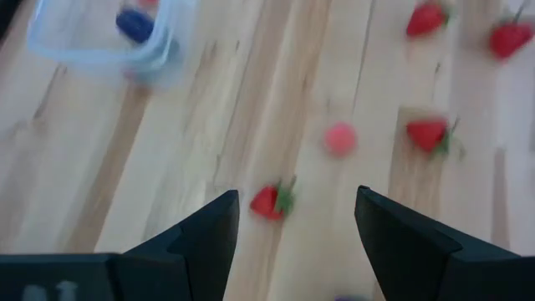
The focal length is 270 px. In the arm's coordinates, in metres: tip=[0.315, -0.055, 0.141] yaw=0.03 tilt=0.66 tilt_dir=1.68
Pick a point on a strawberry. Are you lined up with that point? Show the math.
Strawberry: at (269, 201)
Where the gripper would land, going straight down: (291, 223)
Error right in the image ≈ -0.018 m
Error up in the image ≈ 0.018 m
Image right, in the arm's axes = (cos(yaw), sin(yaw)) = (cos(0.03), sin(0.03)) = (1.000, 0.030)
Image up, in the arm's axes = (-sin(yaw), cos(yaw)) = (-0.030, 1.000)
Move = error right × image right + error up × image up = -0.018 × (1.000, 0.030) + 0.018 × (-0.030, 1.000) = (-0.019, 0.017) m
New position = tip + move = (0.315, -0.055) + (-0.019, 0.017) = (0.296, -0.038) m
Distance to move = √((-0.019)² + 0.017²) = 0.025 m
Lined up (within 0.02 m)? 0.025 ≥ 0.02, so no
